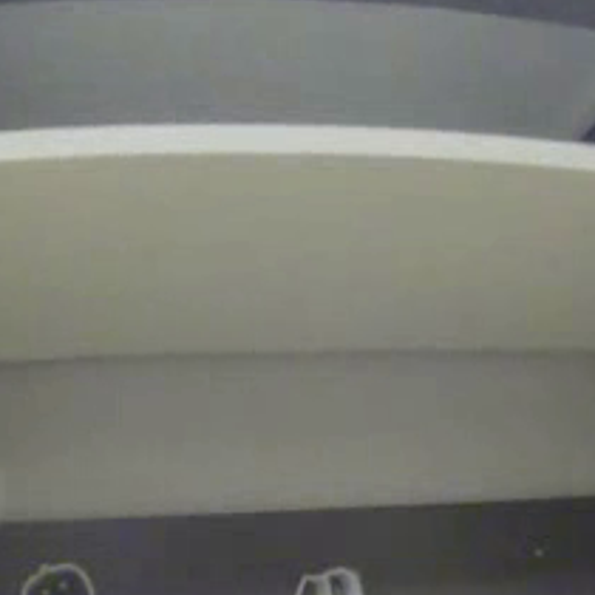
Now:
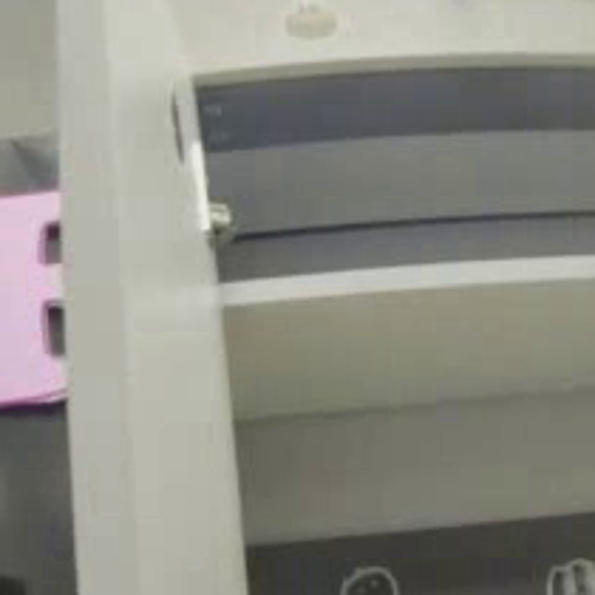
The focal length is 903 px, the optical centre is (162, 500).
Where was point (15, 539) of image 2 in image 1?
out of view
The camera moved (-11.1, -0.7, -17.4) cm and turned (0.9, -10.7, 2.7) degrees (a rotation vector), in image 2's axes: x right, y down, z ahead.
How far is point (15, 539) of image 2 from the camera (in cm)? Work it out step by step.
Same point in image 1: out of view, so can't triangulate
Depth by eye ~ 97.5 cm
